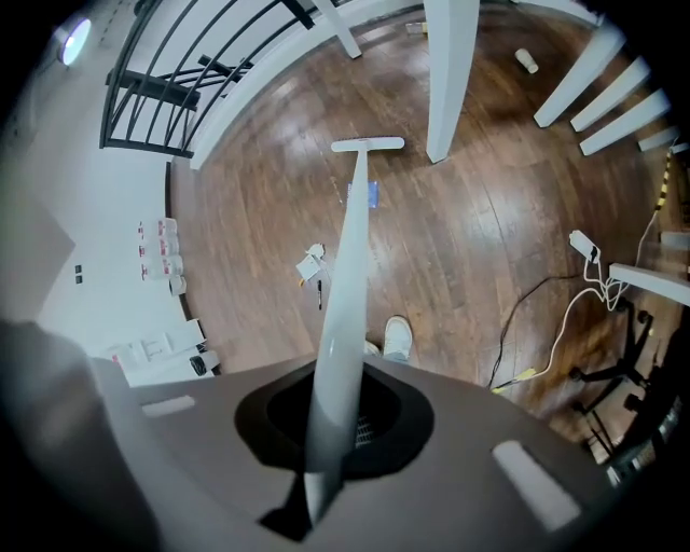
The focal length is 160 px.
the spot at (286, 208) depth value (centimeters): 72.5
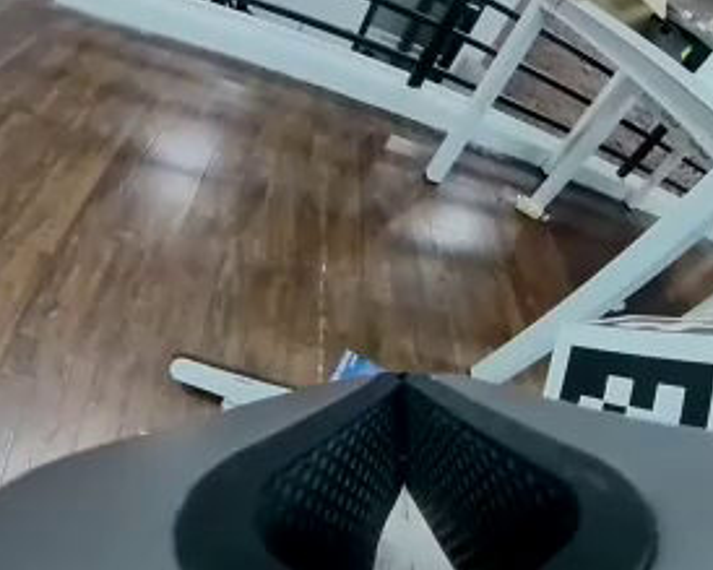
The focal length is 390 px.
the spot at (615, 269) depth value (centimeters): 58.6
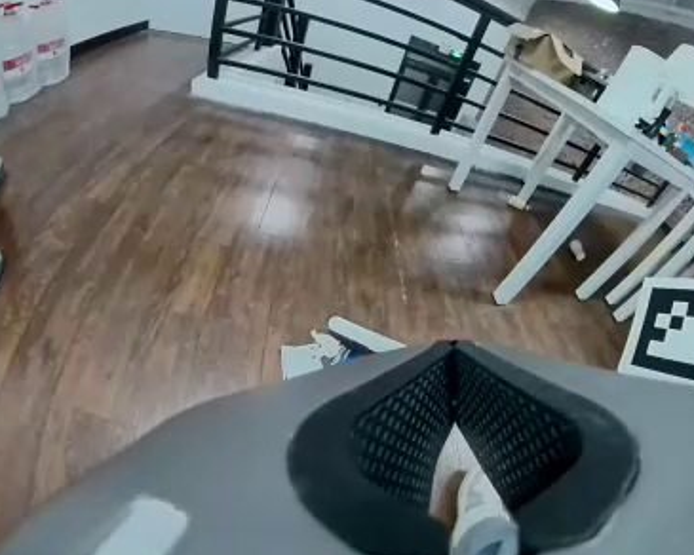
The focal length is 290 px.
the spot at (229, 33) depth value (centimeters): 124.4
